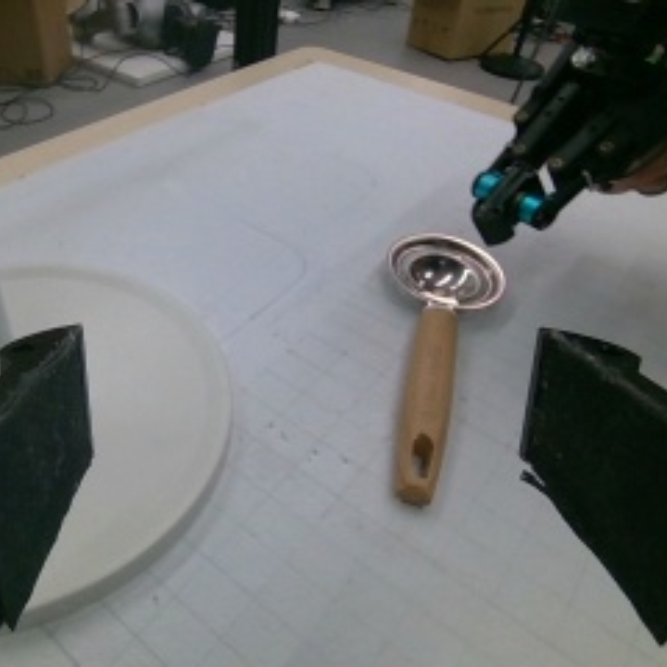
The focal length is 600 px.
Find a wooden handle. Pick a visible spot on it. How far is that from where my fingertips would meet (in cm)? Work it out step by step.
Where the fingertips would meet: at (303, 366), depth ≈ 11.2 cm
Wooden handle: at (432, 354), depth ≈ 30.7 cm
Forward = object depth - fingertip depth = 30.7 - 11.2 = 19.5 cm
Right of the fingertips ≈ 8.4 cm
Down from the fingertips ≈ 0.5 cm
Total distance = √(forward² + right² + down²) = √(19.5² + 8.4² + 0.5²) = 21.2 cm
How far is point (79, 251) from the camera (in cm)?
38.6
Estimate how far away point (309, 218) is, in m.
0.434
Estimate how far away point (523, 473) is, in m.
0.275
